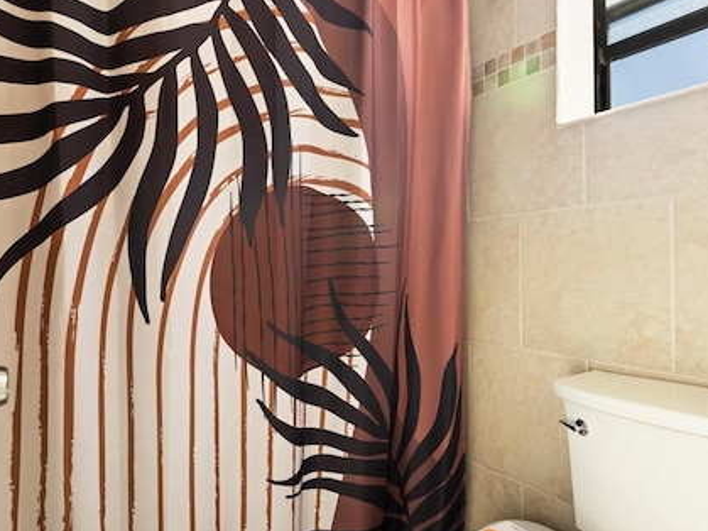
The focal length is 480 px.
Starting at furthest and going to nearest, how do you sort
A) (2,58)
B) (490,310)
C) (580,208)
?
(490,310)
(580,208)
(2,58)

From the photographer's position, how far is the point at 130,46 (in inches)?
39.1

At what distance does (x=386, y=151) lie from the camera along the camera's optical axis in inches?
52.7

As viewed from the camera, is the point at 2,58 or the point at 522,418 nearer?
the point at 2,58

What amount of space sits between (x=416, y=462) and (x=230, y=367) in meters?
0.65

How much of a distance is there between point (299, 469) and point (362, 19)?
117cm

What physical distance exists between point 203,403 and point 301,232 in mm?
462

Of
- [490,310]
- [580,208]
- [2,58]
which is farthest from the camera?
[490,310]

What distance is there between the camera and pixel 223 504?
1.09m

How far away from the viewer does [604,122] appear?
1.20m

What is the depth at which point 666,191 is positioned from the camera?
3.61 feet

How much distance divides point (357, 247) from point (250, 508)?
69 centimetres

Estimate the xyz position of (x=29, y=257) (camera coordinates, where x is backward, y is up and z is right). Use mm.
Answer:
(-902, 14, -639)

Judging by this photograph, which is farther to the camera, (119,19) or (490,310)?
(490,310)

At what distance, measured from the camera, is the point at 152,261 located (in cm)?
101

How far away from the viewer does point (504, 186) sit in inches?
56.5

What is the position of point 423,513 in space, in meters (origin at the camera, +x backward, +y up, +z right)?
(-1.42, -0.72, 0.20)

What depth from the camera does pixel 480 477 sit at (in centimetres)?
150

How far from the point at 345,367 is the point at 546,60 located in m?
0.96

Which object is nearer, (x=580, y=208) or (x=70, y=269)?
(x=70, y=269)

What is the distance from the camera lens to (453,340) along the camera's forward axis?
4.74 feet

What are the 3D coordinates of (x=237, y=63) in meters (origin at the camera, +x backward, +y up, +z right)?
(-1.10, 0.46, -0.27)

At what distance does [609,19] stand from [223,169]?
1.08m
